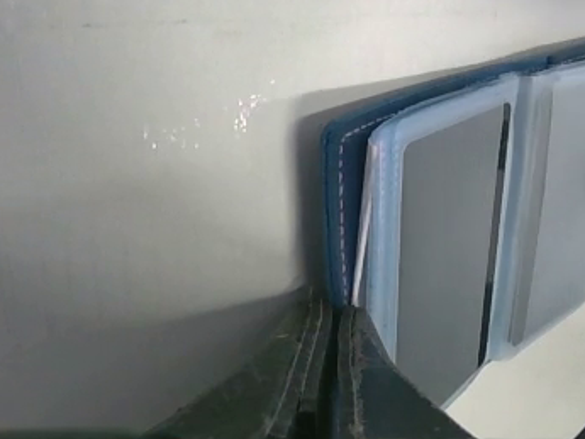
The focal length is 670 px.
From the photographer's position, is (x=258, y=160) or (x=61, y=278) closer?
(x=61, y=278)

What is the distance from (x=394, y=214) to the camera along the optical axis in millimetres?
148

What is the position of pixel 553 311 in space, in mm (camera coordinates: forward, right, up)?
(231, 94, -33)

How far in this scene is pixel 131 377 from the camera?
0.400 feet

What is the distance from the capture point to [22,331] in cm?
10.5

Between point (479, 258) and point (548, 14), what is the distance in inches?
3.05

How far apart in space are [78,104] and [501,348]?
6.27 inches

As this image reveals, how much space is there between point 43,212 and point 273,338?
43 mm

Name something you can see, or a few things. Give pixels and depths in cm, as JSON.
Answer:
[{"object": "grey credit card", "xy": [450, 236], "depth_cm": 16.9}]

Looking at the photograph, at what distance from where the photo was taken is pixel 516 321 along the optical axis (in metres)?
0.213

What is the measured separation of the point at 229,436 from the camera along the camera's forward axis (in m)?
0.077

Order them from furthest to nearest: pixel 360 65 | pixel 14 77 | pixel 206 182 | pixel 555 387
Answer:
pixel 555 387 > pixel 360 65 > pixel 206 182 > pixel 14 77

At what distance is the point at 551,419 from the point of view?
29.5cm

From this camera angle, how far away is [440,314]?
17.6cm

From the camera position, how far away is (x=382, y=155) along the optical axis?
13.9cm

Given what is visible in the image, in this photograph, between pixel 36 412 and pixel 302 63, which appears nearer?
pixel 36 412

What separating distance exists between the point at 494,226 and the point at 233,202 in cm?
9.0

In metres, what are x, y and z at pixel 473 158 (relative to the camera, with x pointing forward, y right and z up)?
(0.167, 0.047, 0.016)
